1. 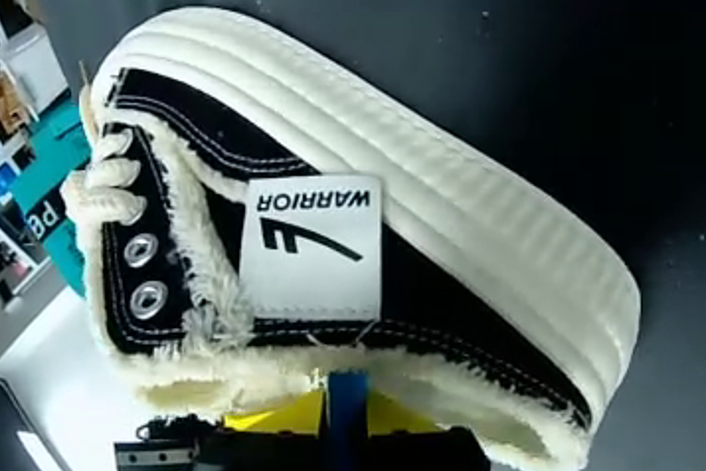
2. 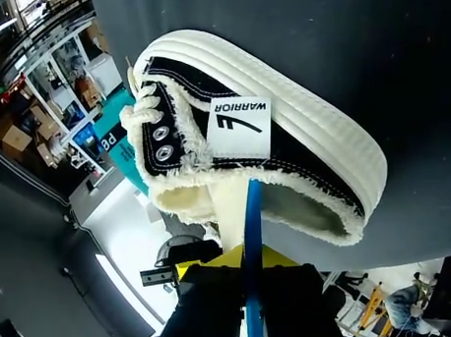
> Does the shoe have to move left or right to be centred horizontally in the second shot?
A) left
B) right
A)
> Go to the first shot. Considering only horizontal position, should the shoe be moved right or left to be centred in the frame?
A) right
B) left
B)
